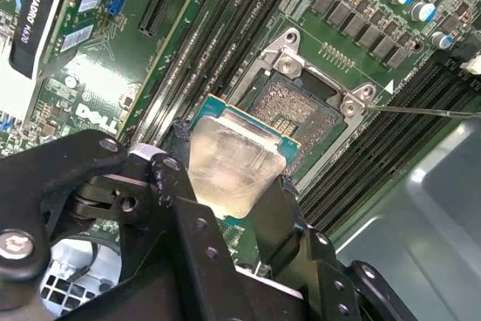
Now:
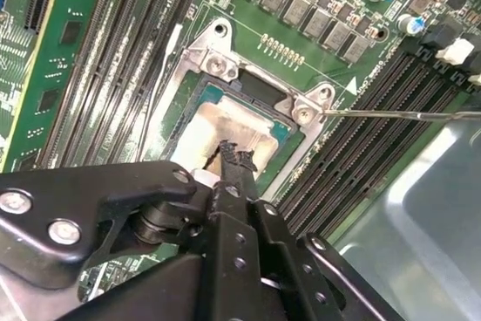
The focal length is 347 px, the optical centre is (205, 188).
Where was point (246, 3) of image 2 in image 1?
[314, 17]
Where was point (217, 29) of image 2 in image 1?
[288, 36]
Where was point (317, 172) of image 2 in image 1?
[354, 155]
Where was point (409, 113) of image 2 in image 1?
[437, 111]
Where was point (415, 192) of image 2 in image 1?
[433, 175]
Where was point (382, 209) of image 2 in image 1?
[405, 188]
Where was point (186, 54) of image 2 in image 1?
[262, 55]
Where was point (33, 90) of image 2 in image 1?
[150, 79]
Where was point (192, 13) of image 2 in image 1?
[270, 23]
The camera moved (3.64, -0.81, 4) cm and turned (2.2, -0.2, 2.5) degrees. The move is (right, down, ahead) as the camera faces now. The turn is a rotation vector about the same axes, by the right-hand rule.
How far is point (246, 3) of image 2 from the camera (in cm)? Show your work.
In image 1: (314, 17)
Lens distortion: small
With the camera's turn undone = (314, 17) rotated by (-2.2, 0.2, -2.5) degrees = (306, 29)
Shift in x = 306 − 246 = 60 px
Pixels from centre = 306 − 205 = 101 px
Depth = (focal length × move right − pixels from centre × move ahead) ÷ shift = (347 × 3.64 − 101 × 4) ÷ 60 = (1263.08 − 404) ÷ 60 = 859.08 ÷ 60 = 14.3 cm
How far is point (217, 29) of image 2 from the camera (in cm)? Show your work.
In image 1: (288, 36)
Lens distortion: small
With the camera's turn undone = (288, 36) rotated by (-2.2, 0.2, -2.5) degrees = (282, 48)
Shift in x = 282 − 217 = 65 px
Pixels from centre = 282 − 205 = 77 px
Depth = (focal length × move right − pixels from centre × move ahead) ÷ shift = (347 × 3.64 − 77 × 4) ÷ 65 = (1263.08 − 308) ÷ 65 = 955.08 ÷ 65 = 14.7 cm
